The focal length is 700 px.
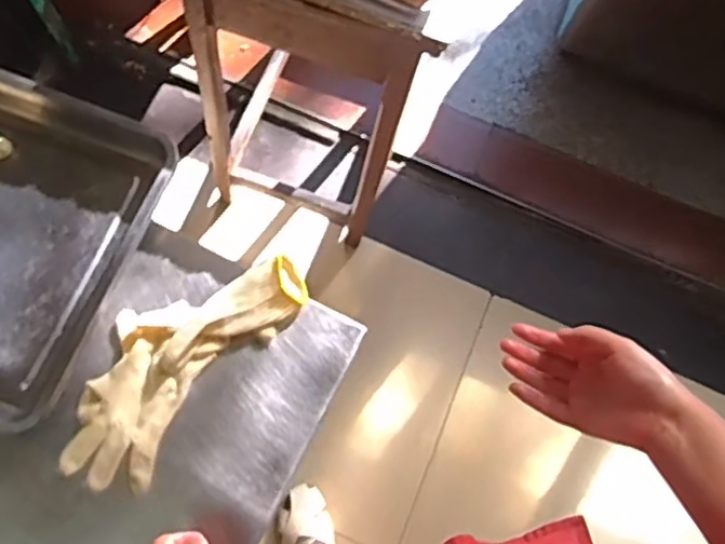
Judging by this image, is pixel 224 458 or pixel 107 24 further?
pixel 107 24

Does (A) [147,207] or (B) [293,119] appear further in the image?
(B) [293,119]

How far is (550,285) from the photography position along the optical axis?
5.506ft

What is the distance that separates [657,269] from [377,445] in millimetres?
789

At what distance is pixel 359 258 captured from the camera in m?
1.532

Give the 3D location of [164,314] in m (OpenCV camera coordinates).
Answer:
(-0.226, 0.049, 0.799)

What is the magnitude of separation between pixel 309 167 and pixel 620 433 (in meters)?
1.148

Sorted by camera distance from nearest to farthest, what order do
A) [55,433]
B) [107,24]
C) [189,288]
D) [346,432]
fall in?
1. [55,433]
2. [189,288]
3. [346,432]
4. [107,24]

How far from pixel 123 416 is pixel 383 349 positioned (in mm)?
822

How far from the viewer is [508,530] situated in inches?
58.09

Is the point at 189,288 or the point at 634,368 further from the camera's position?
the point at 189,288

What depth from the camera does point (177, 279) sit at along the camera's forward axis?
2.733 feet

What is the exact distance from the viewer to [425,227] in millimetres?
1600

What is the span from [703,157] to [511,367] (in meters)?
1.461

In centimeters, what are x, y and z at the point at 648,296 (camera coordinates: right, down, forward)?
(67.3, 5.6, 169.1)

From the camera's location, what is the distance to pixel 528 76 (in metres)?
1.784

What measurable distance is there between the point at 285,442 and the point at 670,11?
4.571 feet

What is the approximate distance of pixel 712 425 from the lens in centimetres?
53.0

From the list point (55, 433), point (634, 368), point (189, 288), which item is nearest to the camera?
point (634, 368)

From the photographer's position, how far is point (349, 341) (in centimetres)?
85.4

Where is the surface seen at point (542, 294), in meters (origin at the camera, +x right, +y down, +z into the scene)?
(0.420, 0.051, 1.666)

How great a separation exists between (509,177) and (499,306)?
0.338 meters

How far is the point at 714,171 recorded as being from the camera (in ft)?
5.980
